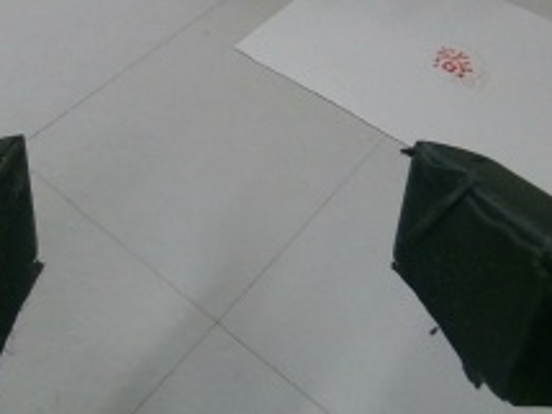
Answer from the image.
1. Along the viewing direction, how far away is point x=157, y=181?
182 mm
2. At which pixel can you see the paper, and how far away, in mm?
x=483, y=86, 232 mm
